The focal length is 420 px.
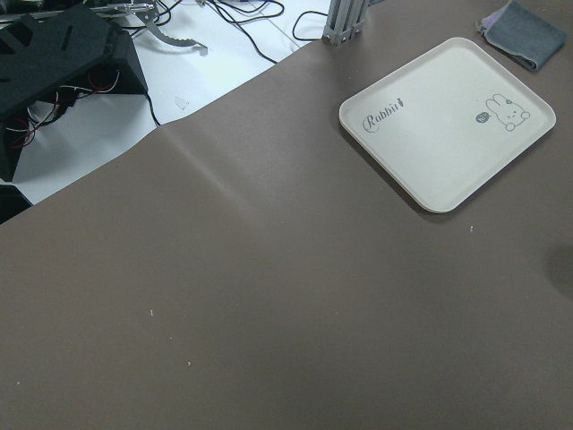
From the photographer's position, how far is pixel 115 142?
0.68 metres

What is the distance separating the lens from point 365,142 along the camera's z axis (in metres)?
0.60

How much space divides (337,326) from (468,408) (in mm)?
169

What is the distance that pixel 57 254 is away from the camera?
49.1cm

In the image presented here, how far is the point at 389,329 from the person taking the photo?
0.49 metres

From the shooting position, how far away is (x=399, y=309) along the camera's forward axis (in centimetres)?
50.6

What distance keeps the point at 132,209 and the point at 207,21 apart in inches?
19.06

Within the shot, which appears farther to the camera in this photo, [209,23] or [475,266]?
[209,23]

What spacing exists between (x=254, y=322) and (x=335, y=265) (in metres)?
0.12

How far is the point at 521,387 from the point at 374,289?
199 millimetres

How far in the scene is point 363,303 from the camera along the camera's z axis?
504 millimetres

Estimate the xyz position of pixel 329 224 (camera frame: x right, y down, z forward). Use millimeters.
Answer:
(55, 9, 545)

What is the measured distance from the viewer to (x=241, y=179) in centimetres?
55.9

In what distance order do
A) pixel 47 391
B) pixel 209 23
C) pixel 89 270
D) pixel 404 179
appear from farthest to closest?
pixel 209 23, pixel 404 179, pixel 89 270, pixel 47 391

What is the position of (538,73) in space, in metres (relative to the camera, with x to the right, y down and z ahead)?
(0.430, -0.245, 0.709)

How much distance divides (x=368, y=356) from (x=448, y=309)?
0.391 ft

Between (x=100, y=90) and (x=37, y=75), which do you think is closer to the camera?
(x=37, y=75)

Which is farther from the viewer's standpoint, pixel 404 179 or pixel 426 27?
pixel 426 27

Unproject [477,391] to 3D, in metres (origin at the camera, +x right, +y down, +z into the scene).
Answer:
(0.217, 0.198, 0.474)

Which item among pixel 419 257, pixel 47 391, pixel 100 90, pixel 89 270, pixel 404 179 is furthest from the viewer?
pixel 100 90

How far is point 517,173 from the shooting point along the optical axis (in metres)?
0.61

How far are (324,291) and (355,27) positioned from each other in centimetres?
44.1

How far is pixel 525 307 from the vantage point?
52.3 cm
